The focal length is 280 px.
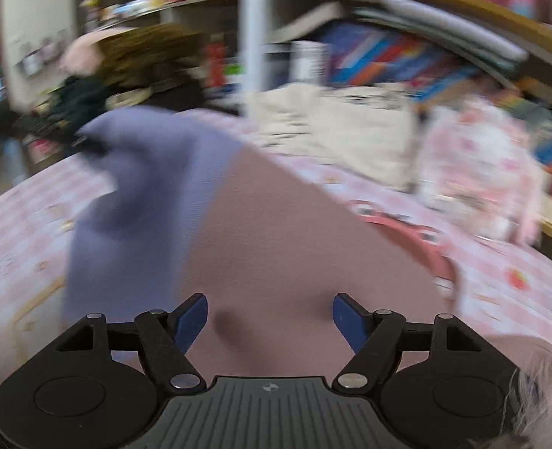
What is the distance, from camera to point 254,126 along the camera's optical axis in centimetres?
50.9

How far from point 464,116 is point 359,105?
0.193 metres

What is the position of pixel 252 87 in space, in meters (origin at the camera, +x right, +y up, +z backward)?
(-0.047, 0.285, -0.541)

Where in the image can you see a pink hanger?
[426, 243]

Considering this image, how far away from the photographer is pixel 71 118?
20.58 inches

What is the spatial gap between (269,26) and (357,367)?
0.609 metres

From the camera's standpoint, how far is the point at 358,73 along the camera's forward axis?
47.2cm

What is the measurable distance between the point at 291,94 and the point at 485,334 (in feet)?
1.548

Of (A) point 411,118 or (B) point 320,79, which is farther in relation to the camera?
(B) point 320,79

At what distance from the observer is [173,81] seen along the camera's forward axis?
60.7 centimetres

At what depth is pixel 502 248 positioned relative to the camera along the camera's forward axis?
12.21 inches

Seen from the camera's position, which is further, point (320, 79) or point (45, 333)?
point (320, 79)

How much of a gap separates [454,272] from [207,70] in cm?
77.1

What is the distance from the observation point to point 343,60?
47.9cm

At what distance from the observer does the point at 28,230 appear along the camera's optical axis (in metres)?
0.286

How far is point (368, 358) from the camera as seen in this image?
6.5 centimetres

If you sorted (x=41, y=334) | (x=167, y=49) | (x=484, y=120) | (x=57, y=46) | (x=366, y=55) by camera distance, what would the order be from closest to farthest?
(x=41, y=334)
(x=484, y=120)
(x=366, y=55)
(x=167, y=49)
(x=57, y=46)

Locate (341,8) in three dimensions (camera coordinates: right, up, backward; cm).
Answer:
(12.6, 41.0, -41.5)
